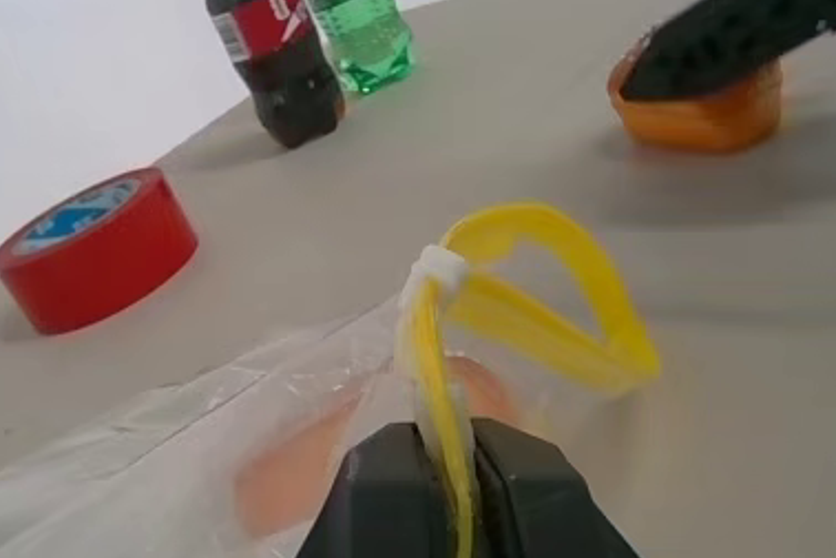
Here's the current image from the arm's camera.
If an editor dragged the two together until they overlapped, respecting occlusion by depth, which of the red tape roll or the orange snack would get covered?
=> The red tape roll.
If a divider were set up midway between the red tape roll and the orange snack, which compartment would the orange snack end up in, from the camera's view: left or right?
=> Right.
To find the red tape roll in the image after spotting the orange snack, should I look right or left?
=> Left.
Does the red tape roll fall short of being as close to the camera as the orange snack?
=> Yes.
